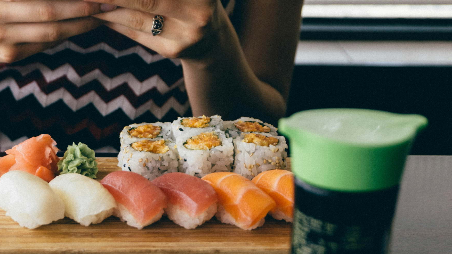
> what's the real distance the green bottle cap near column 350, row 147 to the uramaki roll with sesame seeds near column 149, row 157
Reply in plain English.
In the real scene, the green bottle cap near column 350, row 147 and the uramaki roll with sesame seeds near column 149, row 157 are separated by 27.3 centimetres, point to point.
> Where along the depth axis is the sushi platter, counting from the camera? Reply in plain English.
The distance from the camera to the sushi platter is 44.0 centimetres.
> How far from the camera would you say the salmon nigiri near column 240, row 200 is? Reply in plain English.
The salmon nigiri near column 240, row 200 has a depth from the camera of 46.8 centimetres.
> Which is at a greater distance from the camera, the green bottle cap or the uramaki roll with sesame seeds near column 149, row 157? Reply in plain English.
Between the green bottle cap and the uramaki roll with sesame seeds near column 149, row 157, the greater distance from the camera belongs to the uramaki roll with sesame seeds.
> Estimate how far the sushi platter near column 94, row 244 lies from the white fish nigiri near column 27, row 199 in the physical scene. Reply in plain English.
The vector from the white fish nigiri near column 27, row 199 to the sushi platter near column 94, row 244 has a length of 5.1 centimetres.
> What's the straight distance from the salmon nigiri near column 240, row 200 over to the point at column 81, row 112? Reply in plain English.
A string stretched from the salmon nigiri near column 240, row 200 to the point at column 81, row 112 would measure 26.1 centimetres.
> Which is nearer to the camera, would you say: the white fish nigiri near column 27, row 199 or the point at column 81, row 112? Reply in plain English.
When the white fish nigiri near column 27, row 199 and the point at column 81, row 112 are compared by distance to the camera, the closer is the white fish nigiri near column 27, row 199.
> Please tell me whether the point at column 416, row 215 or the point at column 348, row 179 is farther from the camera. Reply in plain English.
Seen from the camera, of the point at column 416, row 215 and the point at column 348, row 179 the further one is the point at column 416, row 215.
